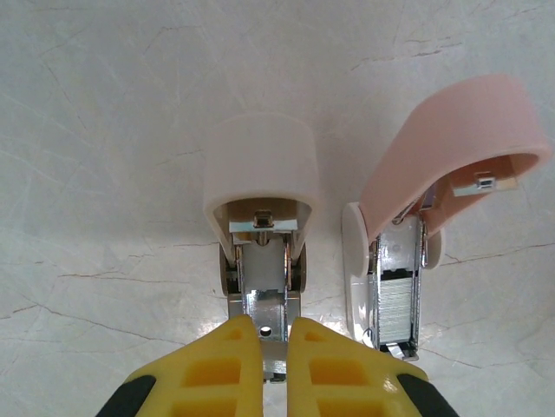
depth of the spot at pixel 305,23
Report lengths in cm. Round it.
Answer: 12 cm.
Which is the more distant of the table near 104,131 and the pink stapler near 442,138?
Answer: The table.
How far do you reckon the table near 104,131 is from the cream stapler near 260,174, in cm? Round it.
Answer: 9 cm.
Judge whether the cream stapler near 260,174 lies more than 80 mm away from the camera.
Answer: No.
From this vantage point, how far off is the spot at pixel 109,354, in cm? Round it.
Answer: 14 cm.
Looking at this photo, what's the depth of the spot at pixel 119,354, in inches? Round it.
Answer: 5 in.
